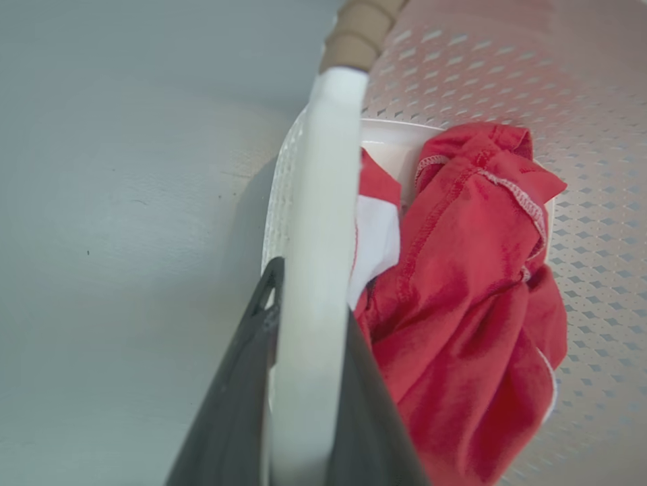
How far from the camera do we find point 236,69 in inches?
8.84

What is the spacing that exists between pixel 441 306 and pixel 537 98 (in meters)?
0.136

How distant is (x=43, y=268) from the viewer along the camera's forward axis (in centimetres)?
18.5

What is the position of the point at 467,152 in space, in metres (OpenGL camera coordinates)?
(0.075, 0.047, -0.181)

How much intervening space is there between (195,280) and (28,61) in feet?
0.546

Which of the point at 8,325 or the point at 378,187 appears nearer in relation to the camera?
the point at 378,187

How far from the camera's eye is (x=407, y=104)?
7.56 inches

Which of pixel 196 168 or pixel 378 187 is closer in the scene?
pixel 378 187

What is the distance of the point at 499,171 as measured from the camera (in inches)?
6.80

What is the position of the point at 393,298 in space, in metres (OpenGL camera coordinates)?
(0.030, -0.024, -0.143)

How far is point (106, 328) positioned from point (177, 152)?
12.4 centimetres

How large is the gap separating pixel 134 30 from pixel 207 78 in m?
0.052

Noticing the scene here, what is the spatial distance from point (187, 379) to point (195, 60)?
216 mm

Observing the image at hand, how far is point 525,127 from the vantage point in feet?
0.697

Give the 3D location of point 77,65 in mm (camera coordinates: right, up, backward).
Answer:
(-151, 110, -190)

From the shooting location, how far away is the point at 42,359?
185 mm

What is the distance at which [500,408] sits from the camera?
0.452 feet

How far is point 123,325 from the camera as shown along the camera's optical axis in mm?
202

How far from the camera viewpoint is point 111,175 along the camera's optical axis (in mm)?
200

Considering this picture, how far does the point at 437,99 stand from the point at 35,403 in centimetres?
30.5
